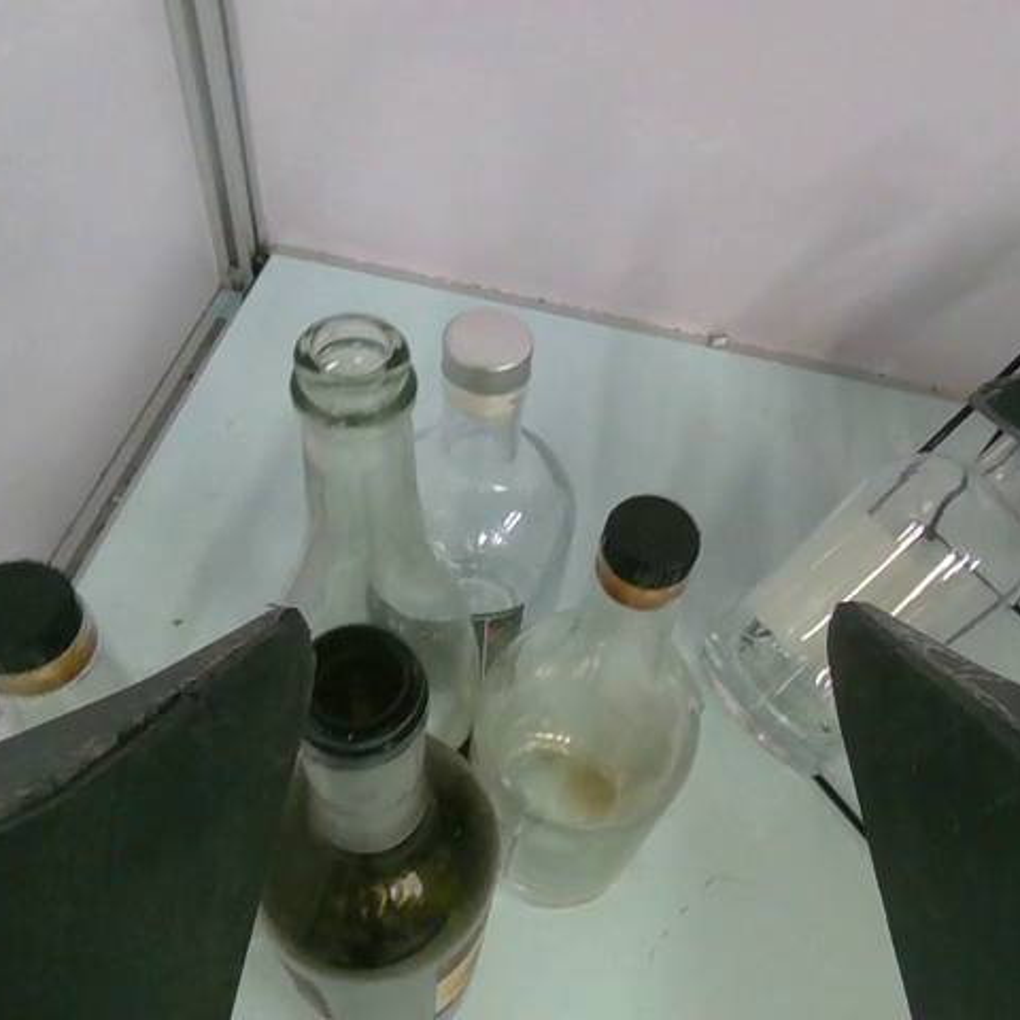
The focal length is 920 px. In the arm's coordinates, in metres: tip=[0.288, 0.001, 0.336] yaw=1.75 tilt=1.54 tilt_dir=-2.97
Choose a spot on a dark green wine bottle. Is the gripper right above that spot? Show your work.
Dark green wine bottle: pixel (379, 893)
Where the gripper would land: (499, 884)
Error right in the picture ≈ -0.033 m
Error up in the picture ≈ -0.009 m
Picture right, in the arm's axes = (cos(yaw), sin(yaw)) = (cos(1.75), sin(1.75)) = (-0.178, 0.984)
Picture up, in the arm's axes = (-sin(yaw), cos(yaw)) = (-0.984, -0.178)
Move = error right · picture right + error up · picture up = -0.033 · (-0.178, 0.984) + (-0.009) · (-0.984, -0.178) = (0.015, -0.031) m
Target = tip + move = (0.288, 0.001) + (0.015, -0.031) = (0.303, -0.030) m
Length of the move = √(0.015² + (-0.031)²) = 0.034 m
Lined up (within 0.02 m)? 0.034 ≥ 0.02, so no
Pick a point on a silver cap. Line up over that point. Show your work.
Silver cap: pixel (485, 334)
Where the gripper would land: (499, 884)
Error right in the picture ≈ -0.018 m
Error up in the picture ≈ 0.177 m
Picture right, in the arm's axes = (cos(yaw), sin(yaw)) = (cos(1.75), sin(1.75)) = (-0.178, 0.984)
Picture up, in the arm's axes = (-sin(yaw), cos(yaw)) = (-0.984, -0.178)
Move = error right · picture right + error up · picture up = -0.018 · (-0.178, 0.984) + 0.177 · (-0.984, -0.178) = (-0.171, -0.049) m
Target = tip + move = (0.288, 0.001) + (-0.171, -0.049) = (0.117, -0.048) m
Length of the move = √((-0.171)² + (-0.049)²) = 0.178 m
Lined up before moving (within 0.02 m)? 0.178 ≥ 0.02, so no
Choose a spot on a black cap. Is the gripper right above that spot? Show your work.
Black cap: pixel (15, 606)
Where the gripper would land: (499, 884)
Error right in the picture ≈ -0.125 m
Error up in the picture ≈ 0.040 m
Picture right, in the arm's axes = (cos(yaw), sin(yaw)) = (cos(1.75), sin(1.75)) = (-0.178, 0.984)
Picture up, in the arm's axes = (-sin(yaw), cos(yaw)) = (-0.984, -0.178)
Move = error right · picture right + error up · picture up = -0.125 · (-0.178, 0.984) + 0.040 · (-0.984, -0.178) = (-0.017, -0.130) m
Target = tip + move = (0.288, 0.001) + (-0.017, -0.130) = (0.271, -0.129) m
Length of the move = √((-0.017)² + (-0.130)²) = 0.131 m
Lined up (within 0.02 m)? 0.131 ≥ 0.02, so no
